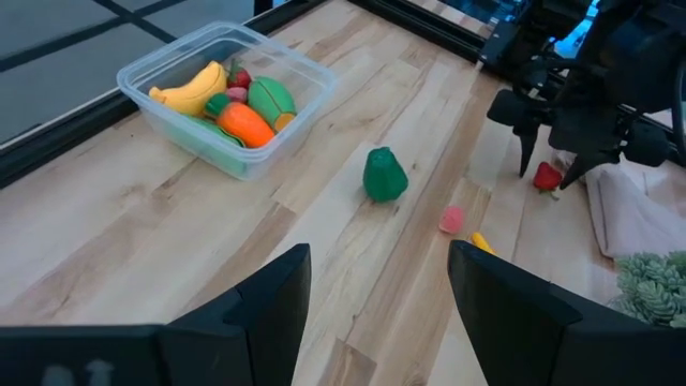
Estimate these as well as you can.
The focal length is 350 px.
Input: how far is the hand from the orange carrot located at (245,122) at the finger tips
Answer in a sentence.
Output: It's 30.2 cm.
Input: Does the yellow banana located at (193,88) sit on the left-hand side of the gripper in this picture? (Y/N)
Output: Y.
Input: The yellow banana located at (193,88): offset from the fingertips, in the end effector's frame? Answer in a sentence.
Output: It's 18.0 cm to the left, 3.8 cm up and 30.3 cm forward.
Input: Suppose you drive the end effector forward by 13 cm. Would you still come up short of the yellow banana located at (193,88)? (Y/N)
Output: Y.
